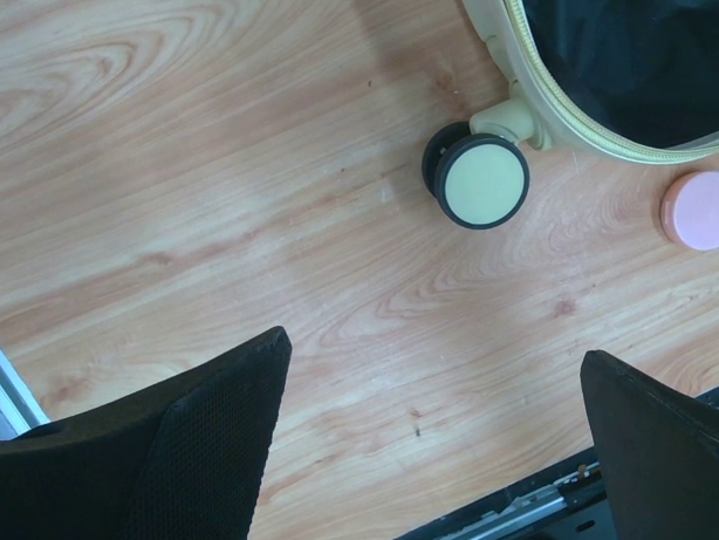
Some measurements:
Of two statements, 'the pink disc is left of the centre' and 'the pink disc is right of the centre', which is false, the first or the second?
The first
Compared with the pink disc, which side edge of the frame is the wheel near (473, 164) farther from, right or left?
Right
